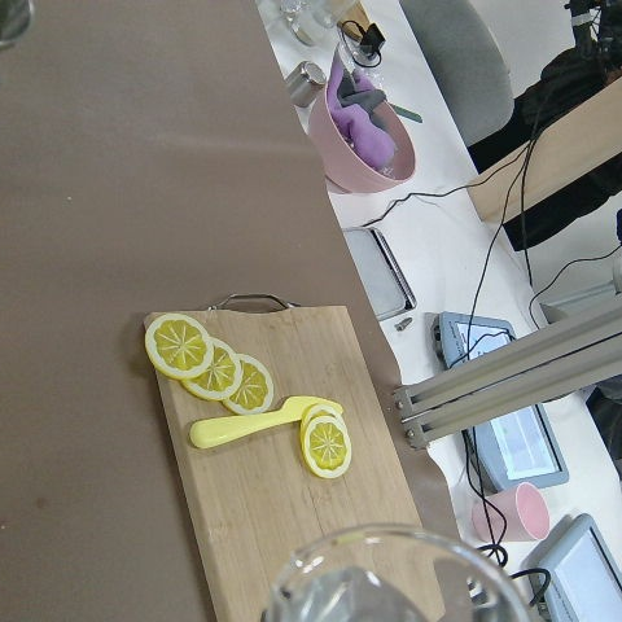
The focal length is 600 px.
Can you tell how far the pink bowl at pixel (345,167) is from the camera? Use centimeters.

~88.5 centimeters.

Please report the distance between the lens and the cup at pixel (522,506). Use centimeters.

~80.1 centimeters.

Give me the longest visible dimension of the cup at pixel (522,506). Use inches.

~4.1 inches.

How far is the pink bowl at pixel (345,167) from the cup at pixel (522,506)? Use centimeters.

~53.4 centimeters.

